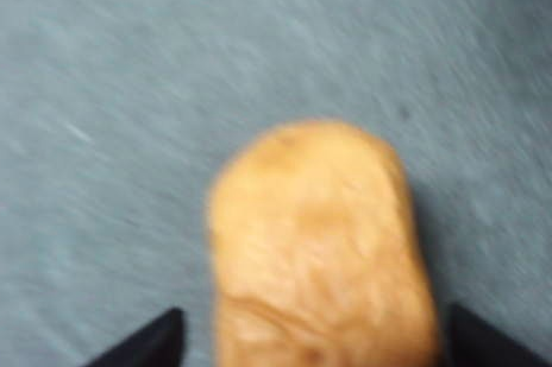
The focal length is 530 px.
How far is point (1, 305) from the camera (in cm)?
14.9
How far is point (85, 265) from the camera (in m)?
0.152
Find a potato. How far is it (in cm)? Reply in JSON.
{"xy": [327, 305], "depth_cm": 10.4}
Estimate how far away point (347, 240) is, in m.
0.106
